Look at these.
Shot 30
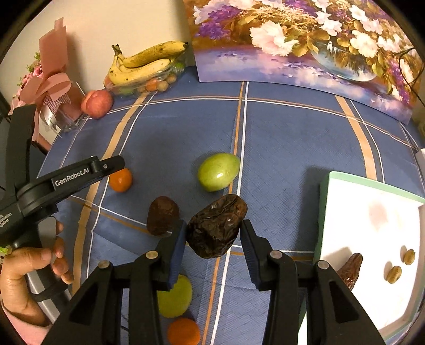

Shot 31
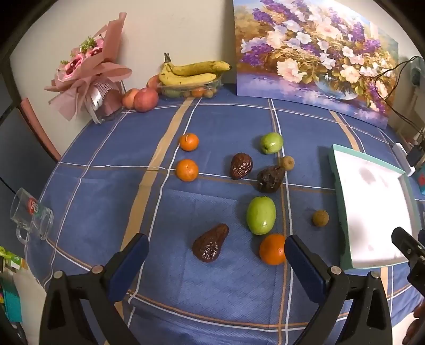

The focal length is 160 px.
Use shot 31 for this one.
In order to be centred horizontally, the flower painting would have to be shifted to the left.
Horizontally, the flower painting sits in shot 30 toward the right.
